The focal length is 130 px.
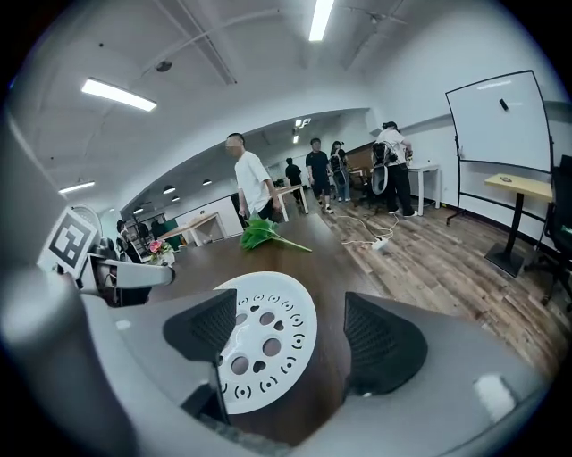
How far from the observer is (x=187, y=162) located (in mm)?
2611

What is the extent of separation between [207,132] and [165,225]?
259.2 cm

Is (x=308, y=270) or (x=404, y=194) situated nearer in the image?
(x=308, y=270)

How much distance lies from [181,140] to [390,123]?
13.346ft

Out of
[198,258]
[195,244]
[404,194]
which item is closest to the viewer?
[198,258]

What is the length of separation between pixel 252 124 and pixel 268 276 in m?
2.99

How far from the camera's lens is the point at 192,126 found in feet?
7.13

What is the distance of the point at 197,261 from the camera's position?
49.9cm

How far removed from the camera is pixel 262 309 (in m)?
0.21

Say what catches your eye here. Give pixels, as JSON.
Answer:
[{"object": "tray", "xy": [264, 353]}]

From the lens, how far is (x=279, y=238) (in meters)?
0.44

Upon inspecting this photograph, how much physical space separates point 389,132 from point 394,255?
179.7 cm

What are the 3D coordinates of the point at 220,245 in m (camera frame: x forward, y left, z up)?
(0.600, 0.320, -0.086)

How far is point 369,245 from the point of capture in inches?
56.21

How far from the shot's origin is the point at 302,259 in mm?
327

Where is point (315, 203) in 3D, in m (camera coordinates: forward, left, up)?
(4.041, -0.835, 0.732)

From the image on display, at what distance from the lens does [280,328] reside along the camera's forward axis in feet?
0.57

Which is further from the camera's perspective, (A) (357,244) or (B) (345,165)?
(B) (345,165)
